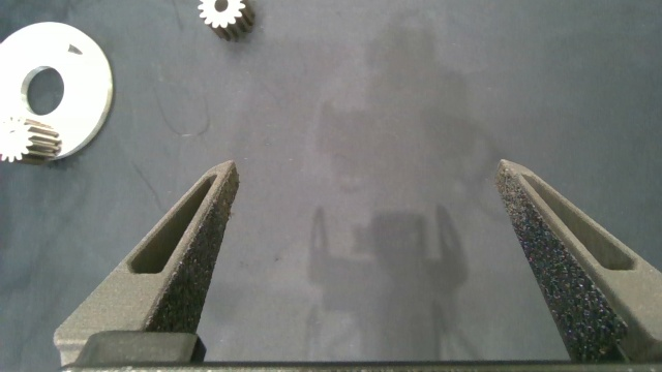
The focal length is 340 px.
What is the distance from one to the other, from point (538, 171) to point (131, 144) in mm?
363

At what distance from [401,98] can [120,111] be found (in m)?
0.268

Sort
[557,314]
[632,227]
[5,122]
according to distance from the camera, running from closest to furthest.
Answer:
[557,314] → [632,227] → [5,122]

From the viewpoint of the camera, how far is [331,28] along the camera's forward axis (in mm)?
301

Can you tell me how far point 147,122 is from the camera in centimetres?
31.9

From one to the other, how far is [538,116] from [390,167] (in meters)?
0.127

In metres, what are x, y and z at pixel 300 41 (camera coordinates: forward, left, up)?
(0.304, 0.032, 0.132)

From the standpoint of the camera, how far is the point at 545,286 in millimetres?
94

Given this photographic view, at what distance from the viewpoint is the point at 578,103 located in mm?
269

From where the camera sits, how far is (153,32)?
1.065 feet

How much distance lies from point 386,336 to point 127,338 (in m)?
0.247

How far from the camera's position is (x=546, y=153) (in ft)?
0.884

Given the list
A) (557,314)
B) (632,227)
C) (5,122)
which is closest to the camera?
(557,314)

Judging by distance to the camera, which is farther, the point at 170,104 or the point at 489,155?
the point at 170,104

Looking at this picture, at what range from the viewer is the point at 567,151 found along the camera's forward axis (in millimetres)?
267

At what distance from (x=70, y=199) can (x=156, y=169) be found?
0.095 meters

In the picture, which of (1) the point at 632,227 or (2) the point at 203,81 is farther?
(2) the point at 203,81

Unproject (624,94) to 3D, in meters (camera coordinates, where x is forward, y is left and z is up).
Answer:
(0.265, -0.229, 0.073)

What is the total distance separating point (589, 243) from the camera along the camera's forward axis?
89mm

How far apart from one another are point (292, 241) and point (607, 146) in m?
0.267

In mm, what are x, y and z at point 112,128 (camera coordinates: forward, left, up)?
(323, 217, 56)

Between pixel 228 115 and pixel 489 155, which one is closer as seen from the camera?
pixel 489 155

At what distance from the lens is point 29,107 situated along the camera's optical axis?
332 millimetres
